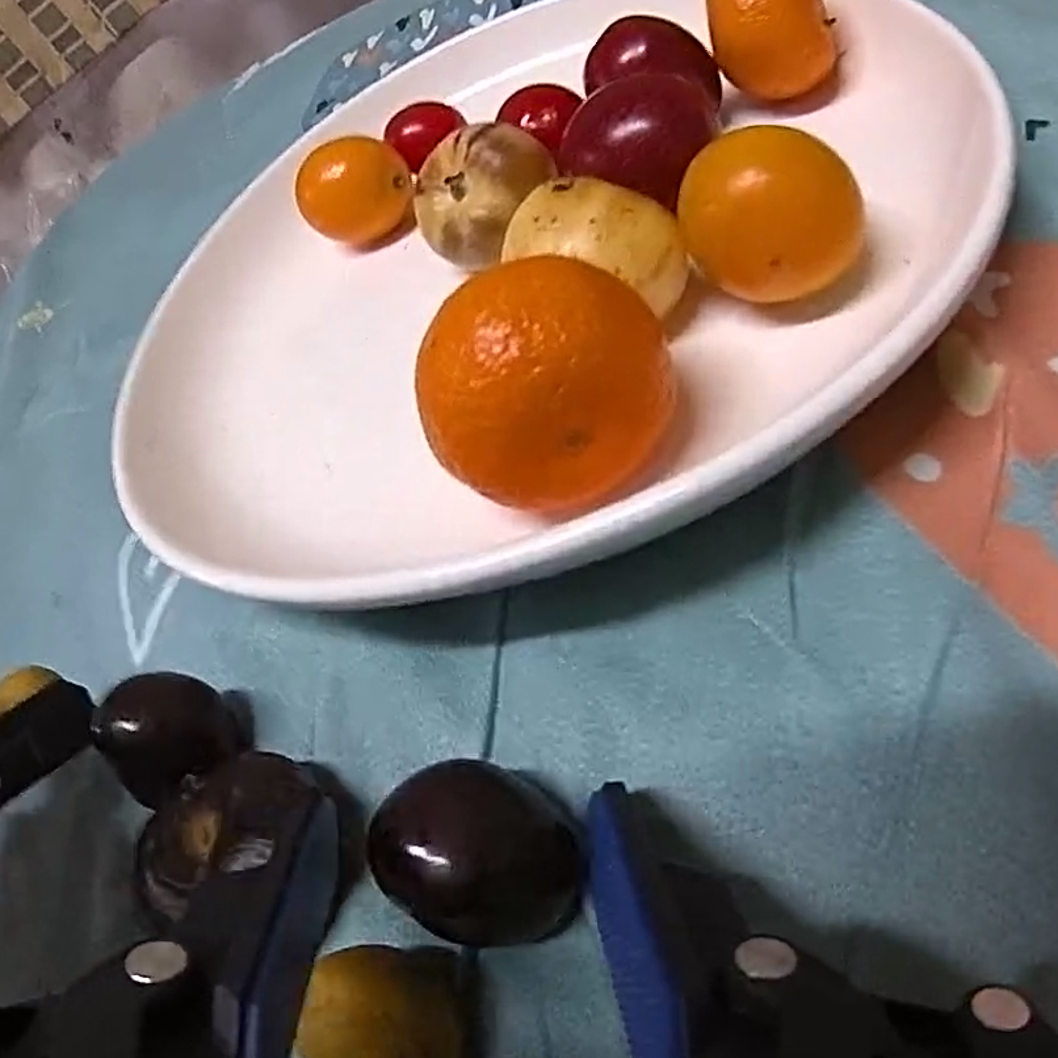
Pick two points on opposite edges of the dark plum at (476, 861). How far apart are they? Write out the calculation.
Physical span ≈ 2.8 cm
Endpoints: (443, 940), (515, 772)
Span in pixels = √((515 − 443)² + (940 − 772)²) = 183 px
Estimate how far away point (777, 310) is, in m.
0.151
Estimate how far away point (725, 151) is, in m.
0.130
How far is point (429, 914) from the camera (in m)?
0.112
